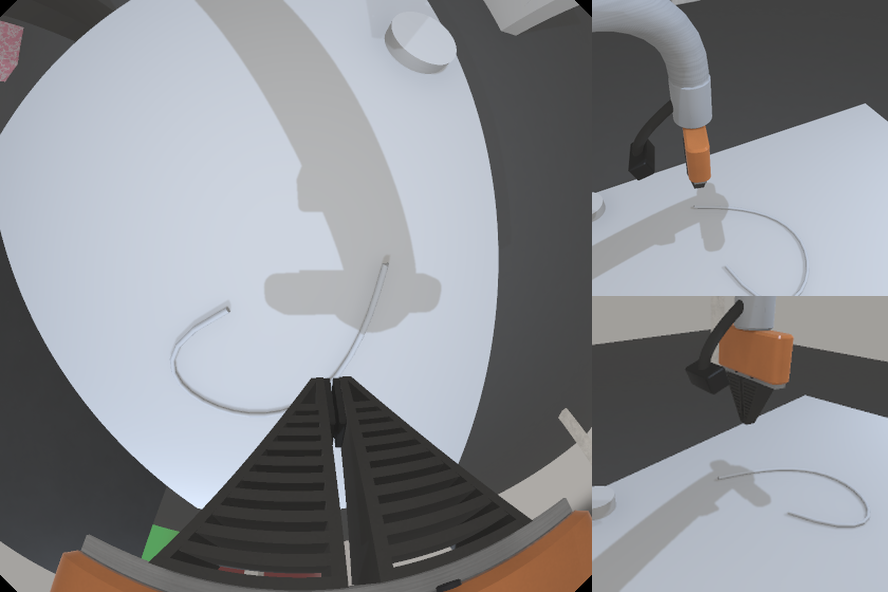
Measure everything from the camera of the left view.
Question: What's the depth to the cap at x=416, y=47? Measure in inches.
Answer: 4.1 inches

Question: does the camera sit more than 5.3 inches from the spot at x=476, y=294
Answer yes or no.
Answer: yes

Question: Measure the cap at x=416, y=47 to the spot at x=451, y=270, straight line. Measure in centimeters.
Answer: 19.0 centimeters

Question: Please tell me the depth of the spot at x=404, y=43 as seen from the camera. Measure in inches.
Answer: 4.1 inches

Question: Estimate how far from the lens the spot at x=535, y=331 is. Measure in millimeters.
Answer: 1015 millimeters

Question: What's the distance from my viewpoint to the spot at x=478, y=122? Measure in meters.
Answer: 0.139 meters

